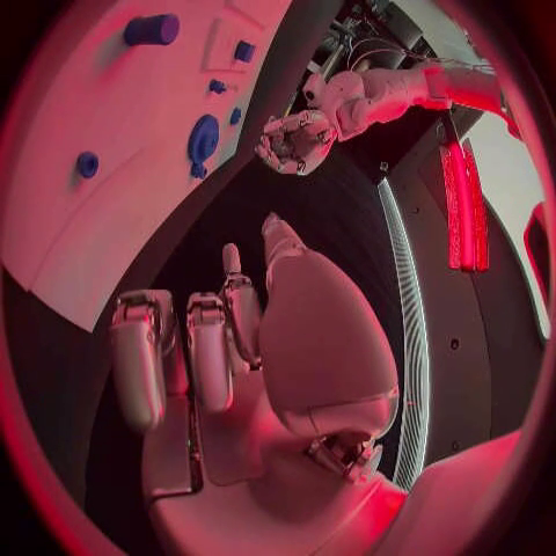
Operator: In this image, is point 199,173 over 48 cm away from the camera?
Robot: No.
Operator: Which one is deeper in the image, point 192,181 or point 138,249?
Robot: Point 192,181.
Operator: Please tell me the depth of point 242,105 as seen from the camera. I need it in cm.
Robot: 22.7 cm.
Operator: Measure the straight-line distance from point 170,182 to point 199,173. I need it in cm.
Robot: 5.1 cm.
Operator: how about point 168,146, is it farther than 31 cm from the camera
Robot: No.
